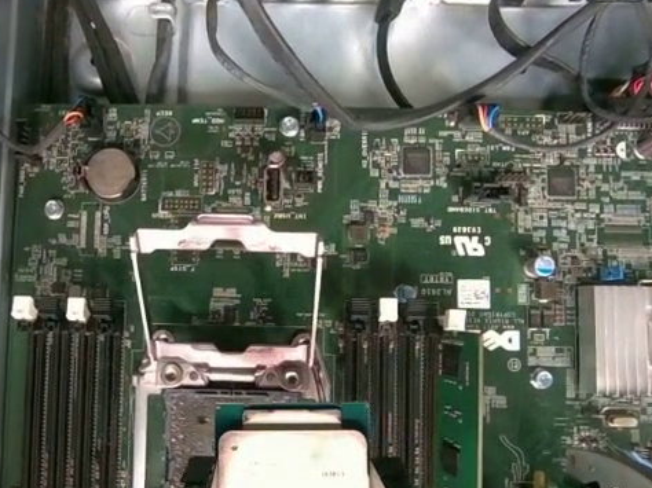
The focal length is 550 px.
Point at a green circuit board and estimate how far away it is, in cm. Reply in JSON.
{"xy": [432, 217], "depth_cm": 21.8}
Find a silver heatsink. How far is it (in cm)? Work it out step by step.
Pixel: (640, 334)
Edges: (641, 286), (641, 396)
Size in pixels = 396 - 286 = 110 px
Physical size: about 4.1 cm
Depth = focal length * physical size / size in pixels = 550 * 4.1 / 110 = 20.5 cm
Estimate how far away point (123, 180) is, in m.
0.215
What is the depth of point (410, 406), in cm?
20.9
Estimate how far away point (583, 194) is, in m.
0.217
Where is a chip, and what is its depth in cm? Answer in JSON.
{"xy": [417, 156], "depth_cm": 21.9}
